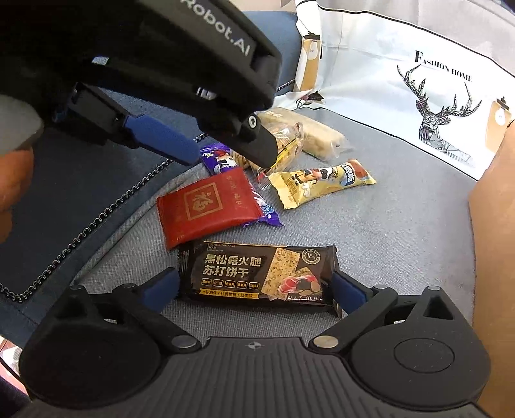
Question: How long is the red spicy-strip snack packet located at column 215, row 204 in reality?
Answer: ~80 mm

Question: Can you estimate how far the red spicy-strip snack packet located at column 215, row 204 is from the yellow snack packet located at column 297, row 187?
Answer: ~71 mm

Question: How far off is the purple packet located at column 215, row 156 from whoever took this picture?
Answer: ~239 mm

